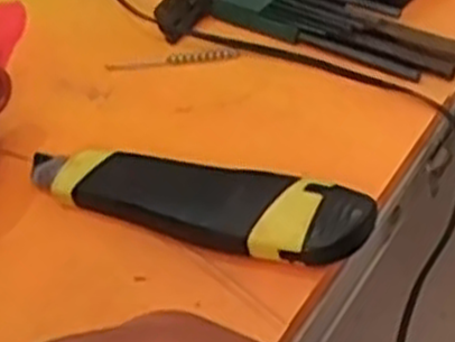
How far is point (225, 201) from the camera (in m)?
0.371
